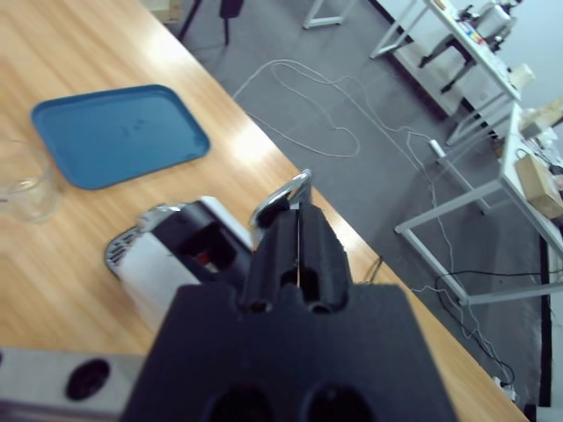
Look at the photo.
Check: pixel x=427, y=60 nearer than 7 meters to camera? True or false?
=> True
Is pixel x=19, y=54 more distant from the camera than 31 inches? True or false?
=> False
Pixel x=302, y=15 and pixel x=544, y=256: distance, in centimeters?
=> 377.1
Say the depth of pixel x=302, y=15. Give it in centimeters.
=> 259.0
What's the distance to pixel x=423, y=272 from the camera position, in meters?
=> 1.826
